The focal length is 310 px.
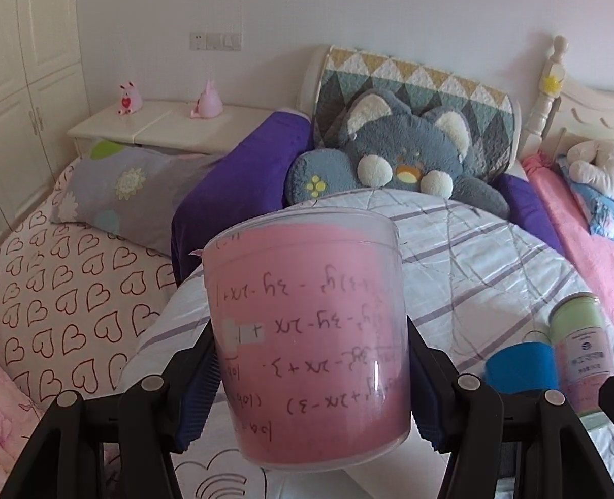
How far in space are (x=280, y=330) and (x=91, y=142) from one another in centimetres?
148.5

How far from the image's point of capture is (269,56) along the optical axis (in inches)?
41.56

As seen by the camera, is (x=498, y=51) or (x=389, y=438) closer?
(x=389, y=438)

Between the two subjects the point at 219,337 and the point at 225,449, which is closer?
the point at 219,337

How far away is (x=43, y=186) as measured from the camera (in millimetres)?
1283

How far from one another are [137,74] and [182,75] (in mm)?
296

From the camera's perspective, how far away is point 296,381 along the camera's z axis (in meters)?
0.073

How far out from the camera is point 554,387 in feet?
0.537

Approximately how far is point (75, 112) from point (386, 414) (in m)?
2.035

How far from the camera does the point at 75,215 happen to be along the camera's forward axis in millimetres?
887

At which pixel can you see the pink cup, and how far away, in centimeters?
(308, 338), 7.6 centimeters

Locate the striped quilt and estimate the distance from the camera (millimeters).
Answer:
(467, 272), 325 millimeters

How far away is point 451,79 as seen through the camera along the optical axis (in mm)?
863

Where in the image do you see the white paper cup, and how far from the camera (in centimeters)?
(404, 485), 13.4 centimeters

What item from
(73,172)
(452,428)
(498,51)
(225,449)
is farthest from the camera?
(73,172)

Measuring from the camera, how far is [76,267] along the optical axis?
787 millimetres

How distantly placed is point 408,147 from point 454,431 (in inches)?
33.45

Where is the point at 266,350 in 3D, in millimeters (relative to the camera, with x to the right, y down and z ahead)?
(-10, 26, 76)

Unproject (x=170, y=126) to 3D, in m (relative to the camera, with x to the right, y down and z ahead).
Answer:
(-0.541, -0.480, 1.087)

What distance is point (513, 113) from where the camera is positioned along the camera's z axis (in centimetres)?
82.4
